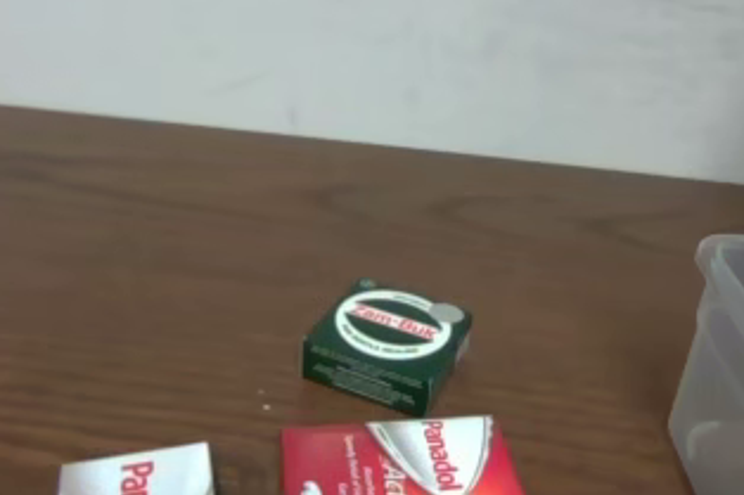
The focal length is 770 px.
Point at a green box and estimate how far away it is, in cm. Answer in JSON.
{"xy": [387, 342], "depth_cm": 36.0}
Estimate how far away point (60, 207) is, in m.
0.47
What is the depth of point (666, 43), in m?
0.58
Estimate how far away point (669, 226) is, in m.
0.57
